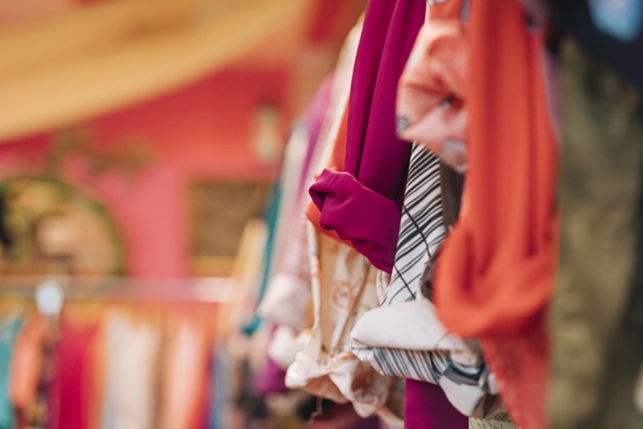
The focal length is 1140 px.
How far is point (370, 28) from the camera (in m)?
1.30
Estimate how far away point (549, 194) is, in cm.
96.1
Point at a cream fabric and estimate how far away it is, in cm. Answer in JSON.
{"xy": [336, 327], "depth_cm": 141.9}
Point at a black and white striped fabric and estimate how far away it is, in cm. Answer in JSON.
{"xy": [411, 312], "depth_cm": 113.4}
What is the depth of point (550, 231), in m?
0.95
